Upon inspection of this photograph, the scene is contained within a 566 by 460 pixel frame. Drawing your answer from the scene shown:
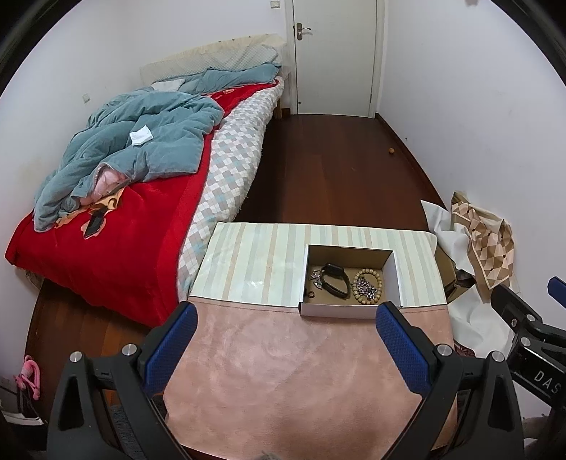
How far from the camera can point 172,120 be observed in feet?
2.61

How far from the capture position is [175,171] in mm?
631

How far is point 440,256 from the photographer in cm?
76.6

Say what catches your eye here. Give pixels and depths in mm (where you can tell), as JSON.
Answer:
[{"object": "black band", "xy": [333, 281]}, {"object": "open box", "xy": [350, 310], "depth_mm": 351}, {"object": "bead bracelet", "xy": [367, 285]}, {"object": "table", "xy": [276, 372], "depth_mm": 331}]

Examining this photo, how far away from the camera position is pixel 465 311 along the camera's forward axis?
609 millimetres

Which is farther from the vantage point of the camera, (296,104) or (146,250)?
(296,104)

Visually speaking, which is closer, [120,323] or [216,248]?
[216,248]

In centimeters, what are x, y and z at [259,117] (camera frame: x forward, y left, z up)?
(106.3, 12.3, 60.2)

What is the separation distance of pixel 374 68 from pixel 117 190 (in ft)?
7.89

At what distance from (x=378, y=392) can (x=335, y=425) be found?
0.10m

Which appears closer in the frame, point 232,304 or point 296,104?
point 232,304

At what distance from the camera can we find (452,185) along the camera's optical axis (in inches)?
39.04

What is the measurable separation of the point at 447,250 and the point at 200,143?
1.06 metres

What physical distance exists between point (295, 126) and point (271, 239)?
180.7 cm

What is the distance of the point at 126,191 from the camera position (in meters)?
0.62

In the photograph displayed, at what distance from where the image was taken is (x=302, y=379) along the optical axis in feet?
1.05

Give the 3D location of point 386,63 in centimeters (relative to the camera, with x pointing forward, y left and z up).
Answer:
(154.1, -101.2, 167.2)

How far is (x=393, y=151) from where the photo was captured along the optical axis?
1603mm
